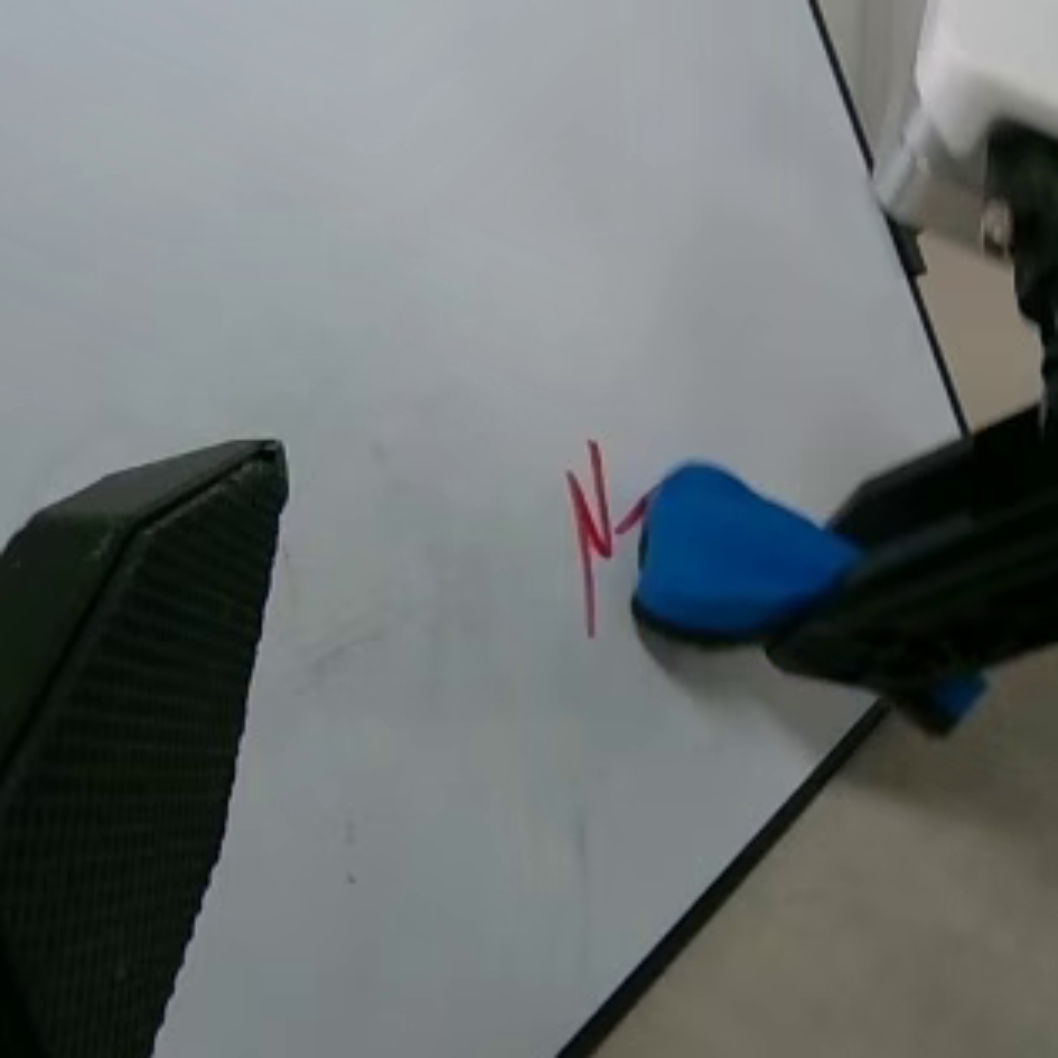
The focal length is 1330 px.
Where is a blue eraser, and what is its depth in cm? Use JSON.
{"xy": [730, 572], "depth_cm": 24.2}
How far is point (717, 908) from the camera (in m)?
0.251
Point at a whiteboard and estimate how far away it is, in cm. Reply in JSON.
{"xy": [461, 189], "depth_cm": 24.9}
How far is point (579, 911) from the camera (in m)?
0.226
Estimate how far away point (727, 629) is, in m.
0.242
